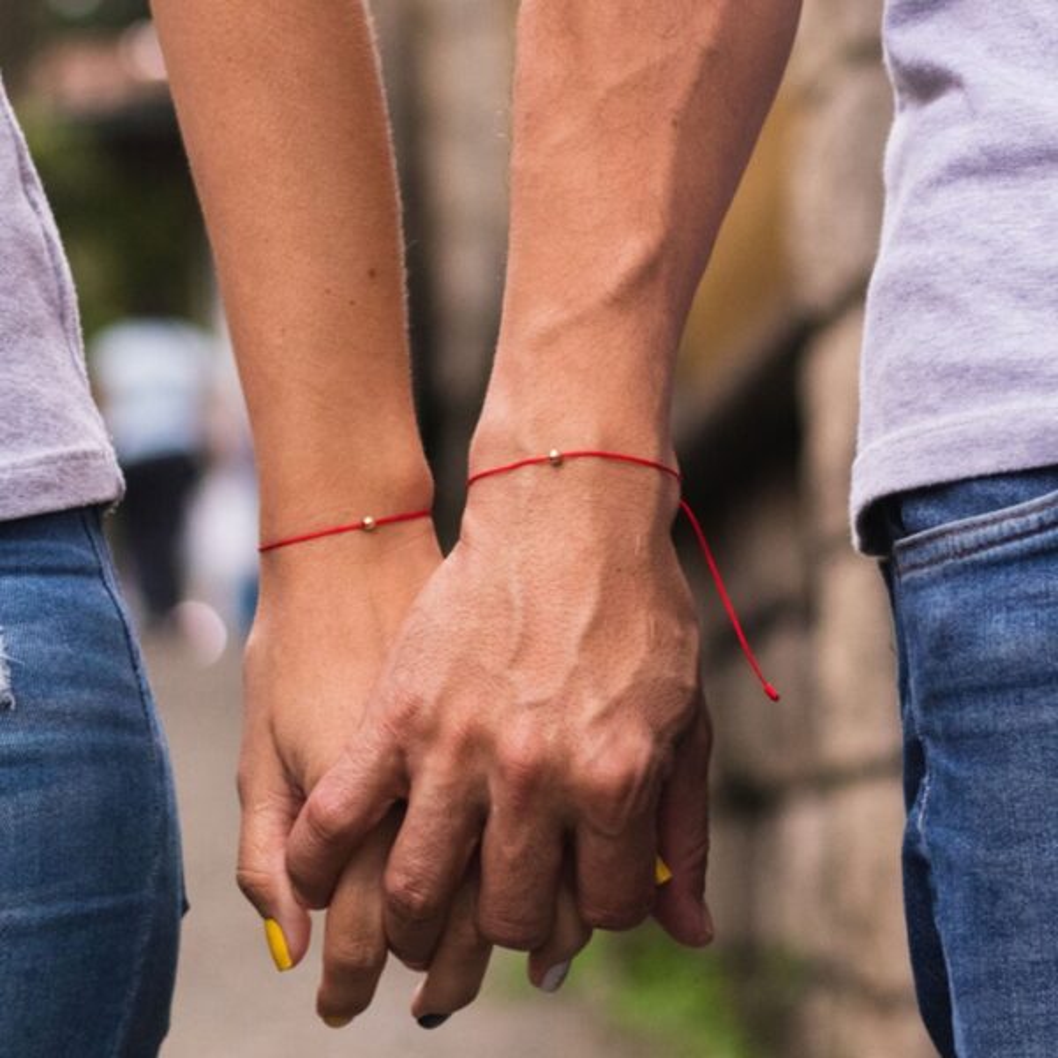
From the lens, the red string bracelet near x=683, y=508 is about 116 centimeters away.
